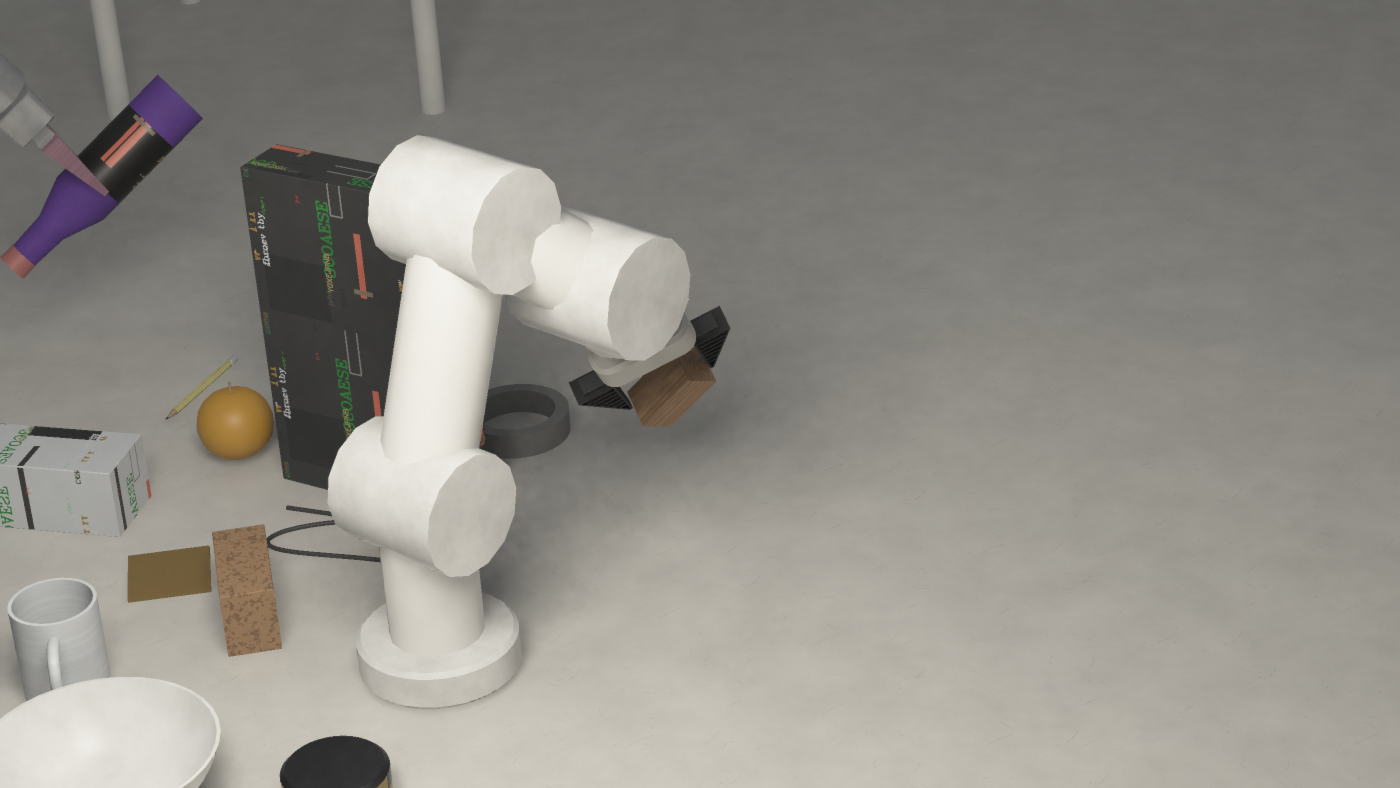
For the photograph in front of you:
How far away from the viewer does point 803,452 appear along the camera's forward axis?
2.669 metres

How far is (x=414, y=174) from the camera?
87.89 inches

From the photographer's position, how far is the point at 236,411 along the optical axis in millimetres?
2672

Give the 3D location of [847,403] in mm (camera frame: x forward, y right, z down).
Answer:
(2746, 140, 9)

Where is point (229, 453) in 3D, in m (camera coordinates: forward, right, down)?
(2.683, -0.438, 0.055)

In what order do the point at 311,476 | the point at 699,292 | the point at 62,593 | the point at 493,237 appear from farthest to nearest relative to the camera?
the point at 699,292
the point at 311,476
the point at 62,593
the point at 493,237

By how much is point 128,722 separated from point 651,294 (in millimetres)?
537

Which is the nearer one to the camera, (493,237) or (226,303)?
(493,237)

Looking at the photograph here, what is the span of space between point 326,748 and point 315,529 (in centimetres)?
39.2

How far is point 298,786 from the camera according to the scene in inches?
86.39

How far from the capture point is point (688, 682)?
7.714 feet

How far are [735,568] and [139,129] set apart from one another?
0.741m

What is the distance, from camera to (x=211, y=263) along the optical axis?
10.125 feet

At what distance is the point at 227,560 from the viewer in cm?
243.9

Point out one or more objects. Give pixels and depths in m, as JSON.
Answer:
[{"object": "mug", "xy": [57, 635], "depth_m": 2.322}, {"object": "block", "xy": [671, 389], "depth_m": 2.517}]

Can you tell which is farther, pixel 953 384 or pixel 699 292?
pixel 699 292

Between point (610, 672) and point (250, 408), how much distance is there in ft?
1.674

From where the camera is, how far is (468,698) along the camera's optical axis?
7.659 feet
